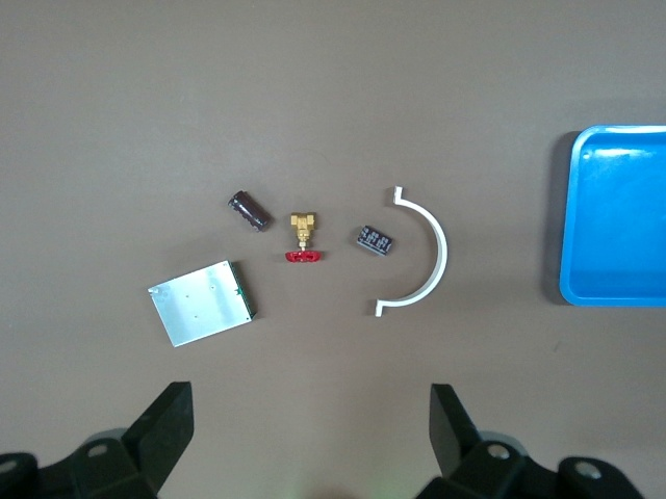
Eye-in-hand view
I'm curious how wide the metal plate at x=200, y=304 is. Looks like 131 millimeters.
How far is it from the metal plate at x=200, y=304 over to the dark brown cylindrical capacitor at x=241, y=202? About 164 millimeters apart.
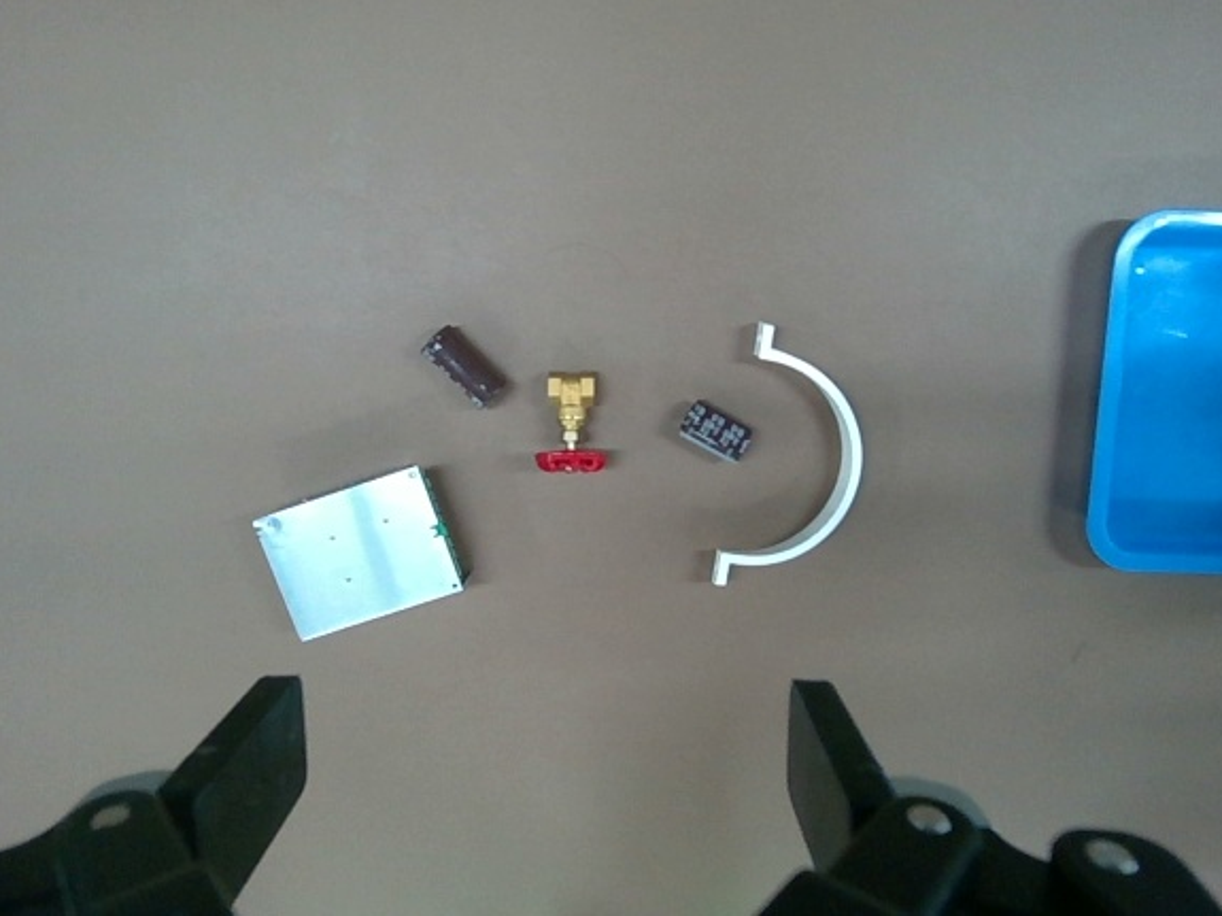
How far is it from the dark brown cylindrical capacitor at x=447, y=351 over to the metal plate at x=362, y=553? About 160 millimeters apart.
